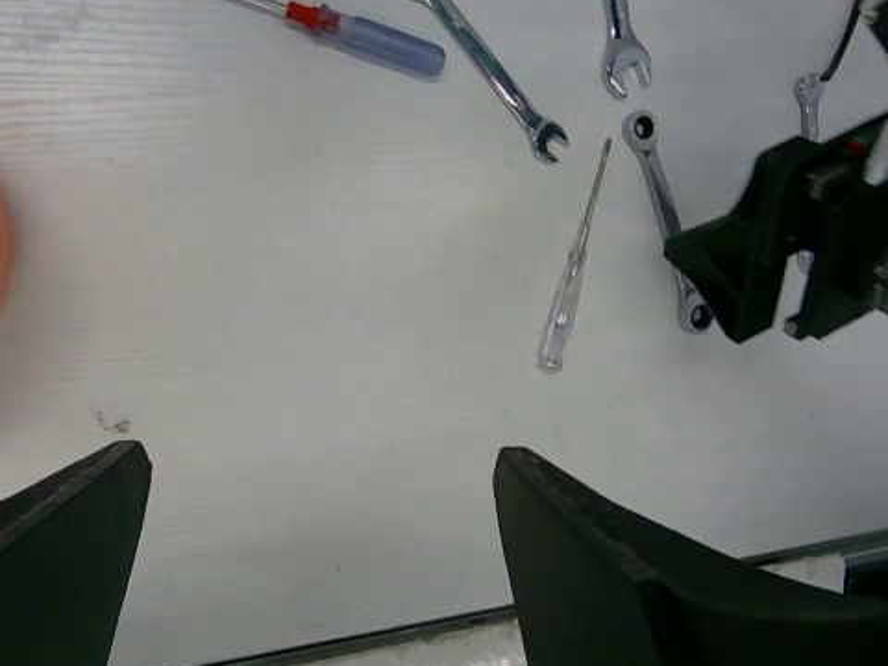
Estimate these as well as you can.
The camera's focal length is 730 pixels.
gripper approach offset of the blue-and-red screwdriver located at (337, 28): 27.4 centimetres
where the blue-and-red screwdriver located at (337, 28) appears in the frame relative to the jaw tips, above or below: above
